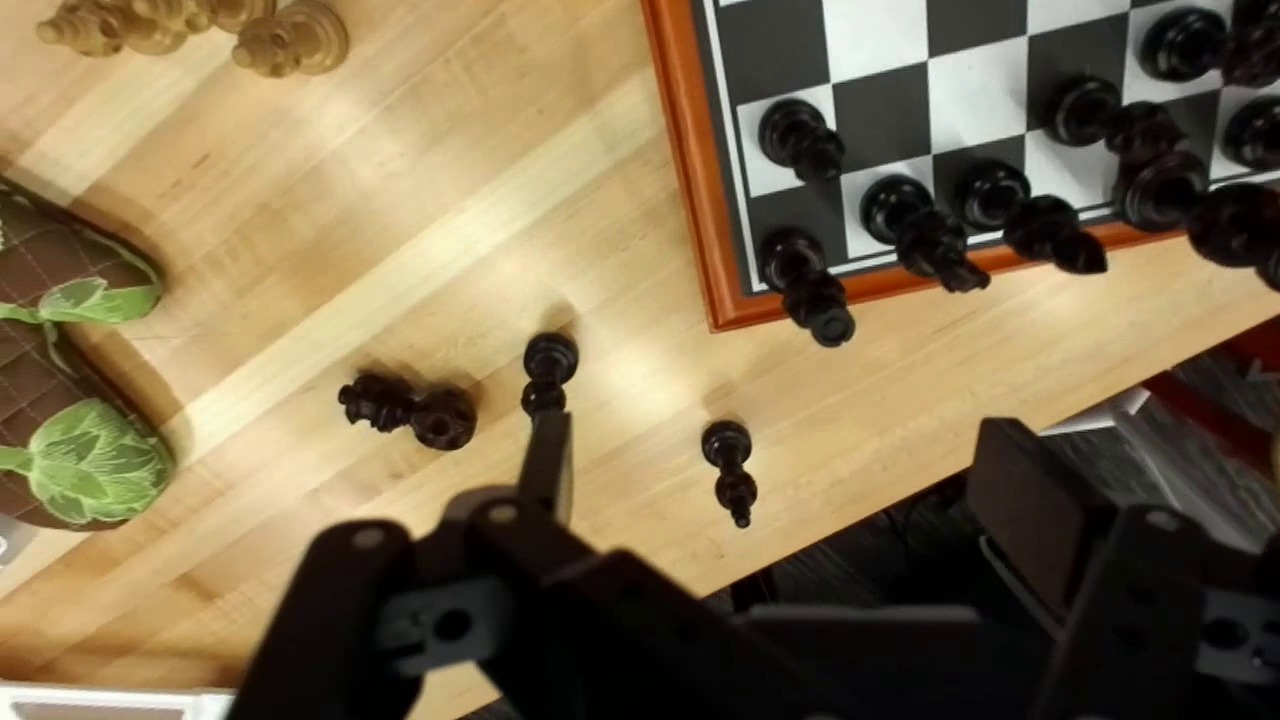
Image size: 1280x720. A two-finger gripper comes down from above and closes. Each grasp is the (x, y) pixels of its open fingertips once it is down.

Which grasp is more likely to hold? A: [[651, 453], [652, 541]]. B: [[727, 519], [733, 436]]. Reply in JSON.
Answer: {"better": "B", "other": "misses"}

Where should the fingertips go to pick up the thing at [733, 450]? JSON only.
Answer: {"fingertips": [[682, 489], [787, 464]]}

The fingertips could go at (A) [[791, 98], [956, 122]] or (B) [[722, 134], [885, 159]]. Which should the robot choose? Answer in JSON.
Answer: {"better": "B", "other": "slips"}

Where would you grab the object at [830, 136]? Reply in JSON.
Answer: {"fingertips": [[792, 96], [819, 188]]}

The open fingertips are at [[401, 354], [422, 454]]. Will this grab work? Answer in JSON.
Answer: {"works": true}

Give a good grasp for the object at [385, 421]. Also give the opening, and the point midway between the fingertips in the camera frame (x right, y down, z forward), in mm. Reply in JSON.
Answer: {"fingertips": [[407, 437], [416, 370]], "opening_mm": 43, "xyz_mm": [-120, 23, 386]}

